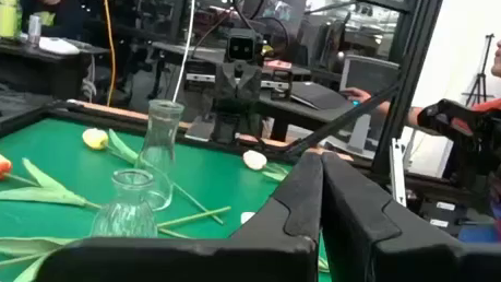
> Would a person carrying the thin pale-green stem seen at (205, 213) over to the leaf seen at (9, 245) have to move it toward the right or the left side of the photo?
Left
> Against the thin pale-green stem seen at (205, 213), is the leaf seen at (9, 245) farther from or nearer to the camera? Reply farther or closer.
Closer
